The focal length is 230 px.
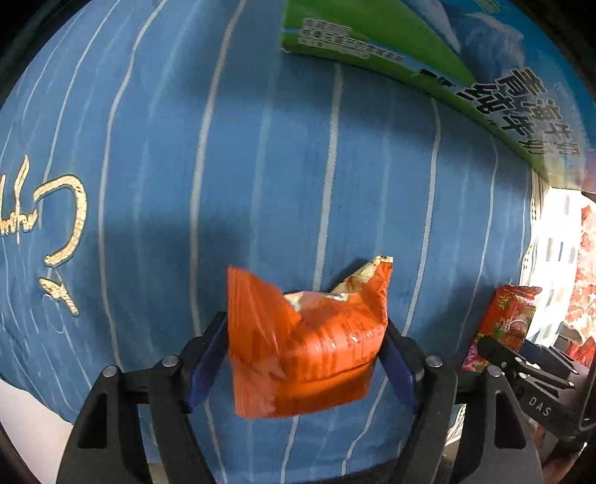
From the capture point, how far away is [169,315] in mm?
122

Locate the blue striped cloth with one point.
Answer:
(224,168)

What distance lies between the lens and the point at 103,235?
10.4 centimetres

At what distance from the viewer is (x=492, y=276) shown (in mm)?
159

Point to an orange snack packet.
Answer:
(309, 346)
